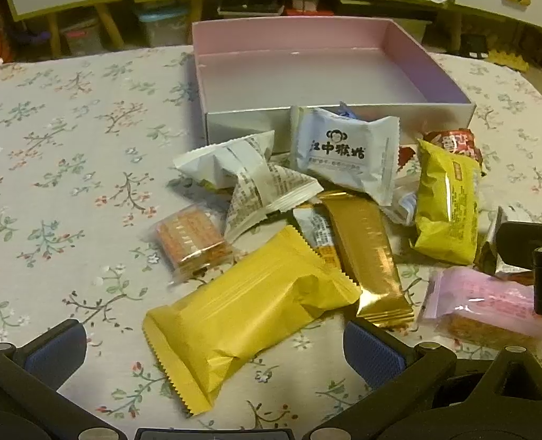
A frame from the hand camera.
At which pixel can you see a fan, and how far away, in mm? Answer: no fan visible
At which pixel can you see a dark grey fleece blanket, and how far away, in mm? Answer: not in view
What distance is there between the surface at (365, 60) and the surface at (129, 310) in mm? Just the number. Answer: 397
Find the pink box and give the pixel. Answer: (327, 74)
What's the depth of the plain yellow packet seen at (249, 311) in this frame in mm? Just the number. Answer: 202
